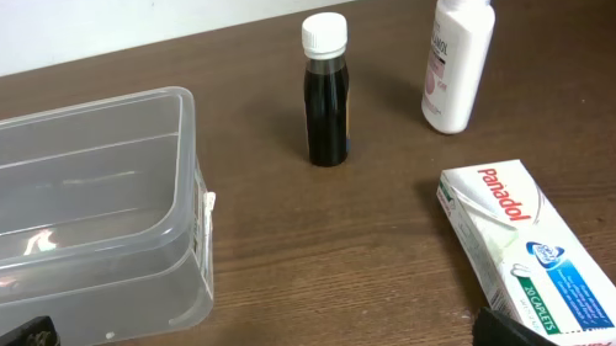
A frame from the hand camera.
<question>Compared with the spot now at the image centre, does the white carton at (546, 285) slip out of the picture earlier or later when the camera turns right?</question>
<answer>later</answer>
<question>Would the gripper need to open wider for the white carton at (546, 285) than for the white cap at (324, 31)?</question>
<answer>yes</answer>
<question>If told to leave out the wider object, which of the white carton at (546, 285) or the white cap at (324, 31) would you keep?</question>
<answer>the white cap</answer>
